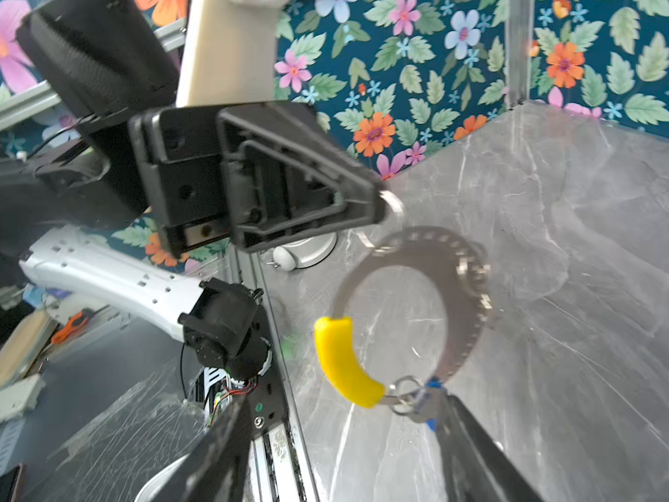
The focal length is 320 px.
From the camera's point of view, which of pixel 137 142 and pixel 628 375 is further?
pixel 628 375

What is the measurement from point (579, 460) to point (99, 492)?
56.5 cm

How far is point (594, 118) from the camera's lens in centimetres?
60.6

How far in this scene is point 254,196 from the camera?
14.9 centimetres

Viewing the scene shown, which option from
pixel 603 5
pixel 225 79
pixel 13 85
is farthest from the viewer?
pixel 603 5

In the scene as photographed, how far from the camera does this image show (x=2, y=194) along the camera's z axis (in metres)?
0.25

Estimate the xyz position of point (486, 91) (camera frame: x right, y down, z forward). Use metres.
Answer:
(0.375, -0.371, 0.756)

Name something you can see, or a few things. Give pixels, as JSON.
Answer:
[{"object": "blue tag", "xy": [432, 424]}, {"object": "hoop", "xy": [469, 299]}]

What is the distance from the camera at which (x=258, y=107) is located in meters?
0.15

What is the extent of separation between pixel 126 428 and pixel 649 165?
0.89m

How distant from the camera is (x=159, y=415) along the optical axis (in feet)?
1.63

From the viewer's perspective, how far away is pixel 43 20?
0.15 meters

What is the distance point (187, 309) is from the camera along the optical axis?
0.39 m

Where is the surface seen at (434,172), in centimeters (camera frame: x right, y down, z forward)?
(21.3, -15.7, 66.4)

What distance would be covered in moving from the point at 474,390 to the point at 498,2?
2.418 feet

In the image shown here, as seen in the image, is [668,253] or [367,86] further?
[367,86]

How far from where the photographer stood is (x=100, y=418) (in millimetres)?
530

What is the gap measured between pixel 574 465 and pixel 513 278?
0.21 meters
